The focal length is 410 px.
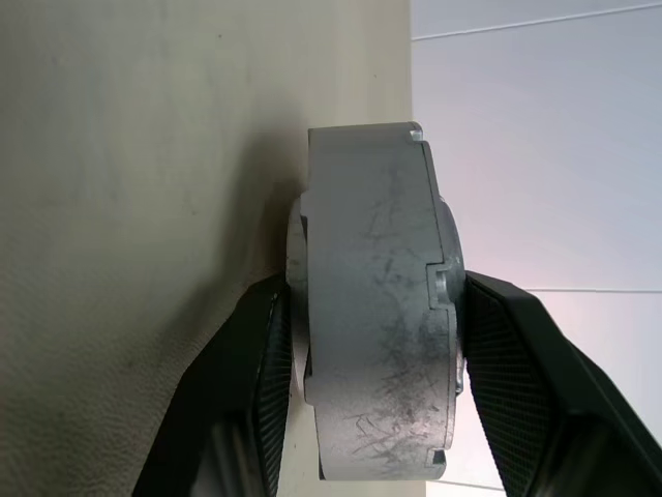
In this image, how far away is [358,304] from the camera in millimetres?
81

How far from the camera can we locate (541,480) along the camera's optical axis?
0.209 feet

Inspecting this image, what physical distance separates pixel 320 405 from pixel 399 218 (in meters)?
0.043

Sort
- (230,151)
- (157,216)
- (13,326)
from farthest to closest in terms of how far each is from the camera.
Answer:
(230,151)
(157,216)
(13,326)

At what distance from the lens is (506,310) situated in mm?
74

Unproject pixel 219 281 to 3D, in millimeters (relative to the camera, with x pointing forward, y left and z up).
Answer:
(98, 27, -7)

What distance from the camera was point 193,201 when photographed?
0.294 ft

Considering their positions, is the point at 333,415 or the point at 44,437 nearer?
the point at 44,437

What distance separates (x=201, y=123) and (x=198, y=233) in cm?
2.6

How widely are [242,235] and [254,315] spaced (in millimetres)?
38

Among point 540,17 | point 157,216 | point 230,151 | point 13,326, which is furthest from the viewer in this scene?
point 540,17

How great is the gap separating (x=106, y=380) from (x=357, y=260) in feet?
0.164

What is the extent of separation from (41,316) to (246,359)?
0.031 meters

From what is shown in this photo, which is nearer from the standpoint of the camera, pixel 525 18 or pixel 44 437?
pixel 44 437

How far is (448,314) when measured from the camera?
7.9 centimetres

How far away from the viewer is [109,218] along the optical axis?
0.230 feet

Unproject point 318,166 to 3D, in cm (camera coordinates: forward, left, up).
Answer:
(9.7, 0.3, 2.0)

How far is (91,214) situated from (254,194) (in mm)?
53

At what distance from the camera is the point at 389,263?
3.26 inches

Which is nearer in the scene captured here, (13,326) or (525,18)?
(13,326)

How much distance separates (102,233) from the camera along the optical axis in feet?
0.226

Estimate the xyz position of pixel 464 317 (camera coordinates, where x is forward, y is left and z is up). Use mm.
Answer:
(88, -29, -14)

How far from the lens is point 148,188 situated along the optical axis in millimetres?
77
